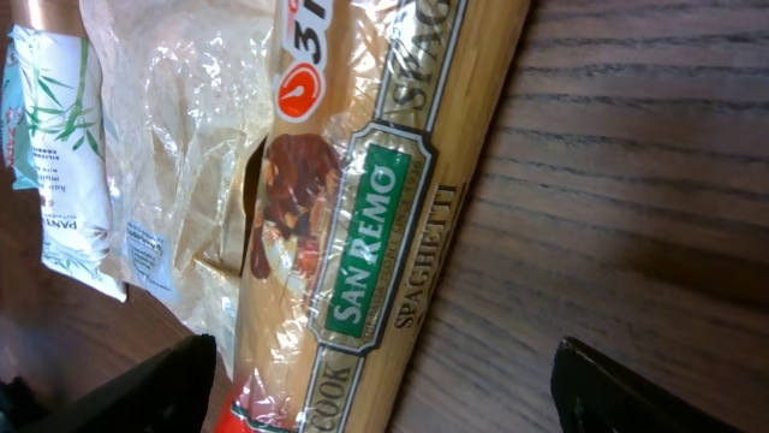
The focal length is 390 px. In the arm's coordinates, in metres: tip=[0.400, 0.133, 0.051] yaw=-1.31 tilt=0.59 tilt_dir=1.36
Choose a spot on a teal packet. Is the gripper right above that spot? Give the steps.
Teal packet: pixel (19, 150)
Going straight down, the gripper lands at: (464, 285)
Gap right in the picture ≈ -0.304 m
Gap up in the picture ≈ 0.046 m
Picture right, in the arm's axes = (cos(yaw), sin(yaw)) = (cos(-1.31), sin(-1.31)) = (0.258, -0.966)
Picture up, in the arm's axes = (-sin(yaw), cos(yaw)) = (0.966, 0.258)
Move = gap right × picture right + gap up × picture up = -0.304 × (0.258, -0.966) + 0.046 × (0.966, 0.258) = (-0.034, 0.306) m
Target = tip + move = (0.400, 0.133) + (-0.034, 0.306) = (0.366, 0.439) m
Length of the move = √((-0.034)² + 0.306²) = 0.308 m
Lined up (within 0.02 m)? 0.308 ≥ 0.02, so no
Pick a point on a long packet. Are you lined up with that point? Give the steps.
Long packet: pixel (57, 54)
Going straight down, the gripper lands at: (464, 285)
Gap right in the picture ≈ -0.229 m
Gap up in the picture ≈ 0.100 m
Picture right, in the arm's axes = (cos(yaw), sin(yaw)) = (cos(-1.31), sin(-1.31)) = (0.258, -0.966)
Picture up, in the arm's axes = (-sin(yaw), cos(yaw)) = (0.966, 0.258)
Move = gap right × picture right + gap up × picture up = -0.229 × (0.258, -0.966) + 0.100 × (0.966, 0.258) = (0.038, 0.247) m
Target = tip + move = (0.400, 0.133) + (0.038, 0.247) = (0.438, 0.380) m
Length of the move = √(0.038² + 0.247²) = 0.250 m
Lined up (within 0.02 m)? 0.250 ≥ 0.02, so no
